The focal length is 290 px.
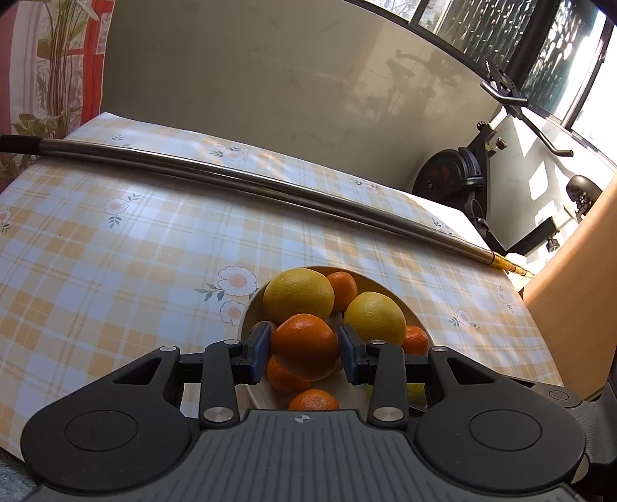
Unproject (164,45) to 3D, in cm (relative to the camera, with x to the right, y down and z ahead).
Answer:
(-68.4, -106.3, 100.2)

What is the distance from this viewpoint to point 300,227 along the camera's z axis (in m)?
0.379

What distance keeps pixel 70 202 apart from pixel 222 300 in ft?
0.773

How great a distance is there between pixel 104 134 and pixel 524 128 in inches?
67.58

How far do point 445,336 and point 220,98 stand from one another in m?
1.431

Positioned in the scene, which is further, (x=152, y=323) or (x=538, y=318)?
(x=538, y=318)

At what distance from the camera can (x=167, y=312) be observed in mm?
229

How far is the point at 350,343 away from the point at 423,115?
163.4cm

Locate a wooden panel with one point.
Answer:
[575,294]

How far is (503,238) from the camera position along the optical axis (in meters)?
1.146

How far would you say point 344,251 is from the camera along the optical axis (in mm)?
374

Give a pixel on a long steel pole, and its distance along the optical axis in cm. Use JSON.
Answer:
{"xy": [247, 185], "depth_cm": 37.8}

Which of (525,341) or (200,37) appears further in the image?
(200,37)

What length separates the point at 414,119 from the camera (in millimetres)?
1370

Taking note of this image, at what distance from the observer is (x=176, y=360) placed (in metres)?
0.087

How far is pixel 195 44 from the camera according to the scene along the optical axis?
1.032 meters

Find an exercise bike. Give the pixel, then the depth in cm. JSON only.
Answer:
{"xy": [467, 182], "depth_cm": 110.0}

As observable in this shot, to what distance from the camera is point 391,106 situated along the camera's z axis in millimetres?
1324

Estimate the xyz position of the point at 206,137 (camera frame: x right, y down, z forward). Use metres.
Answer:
(-0.183, -0.234, 0.488)

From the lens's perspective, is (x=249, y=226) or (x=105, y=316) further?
(x=249, y=226)
